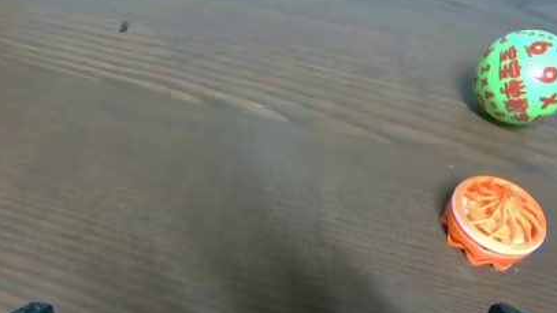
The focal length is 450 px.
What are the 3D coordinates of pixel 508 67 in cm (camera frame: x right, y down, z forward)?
(15.3, -5.9, 30.3)

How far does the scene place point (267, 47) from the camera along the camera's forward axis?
1.227 feet

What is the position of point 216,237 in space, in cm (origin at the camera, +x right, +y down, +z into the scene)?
(-3.5, 4.5, 24.6)

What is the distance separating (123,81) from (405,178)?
21.2cm

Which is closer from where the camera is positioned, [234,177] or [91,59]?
[234,177]

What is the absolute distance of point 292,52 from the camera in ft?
1.224

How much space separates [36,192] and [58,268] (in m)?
0.055

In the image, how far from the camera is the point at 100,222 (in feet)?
0.798

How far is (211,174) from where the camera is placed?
27.6cm

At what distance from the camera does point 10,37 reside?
346mm

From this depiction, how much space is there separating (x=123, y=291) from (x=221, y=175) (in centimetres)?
9.1

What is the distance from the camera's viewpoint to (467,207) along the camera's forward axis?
0.828 feet

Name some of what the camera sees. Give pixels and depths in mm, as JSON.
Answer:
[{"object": "green ball", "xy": [526, 78], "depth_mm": 299}, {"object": "orange disc toy", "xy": [494, 218], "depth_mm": 247}]

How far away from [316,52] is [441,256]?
199 millimetres

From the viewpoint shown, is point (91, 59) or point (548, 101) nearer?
point (548, 101)

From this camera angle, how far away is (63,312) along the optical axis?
0.207 m

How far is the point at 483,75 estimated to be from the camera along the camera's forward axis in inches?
12.61

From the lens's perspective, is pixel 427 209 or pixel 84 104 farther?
pixel 84 104
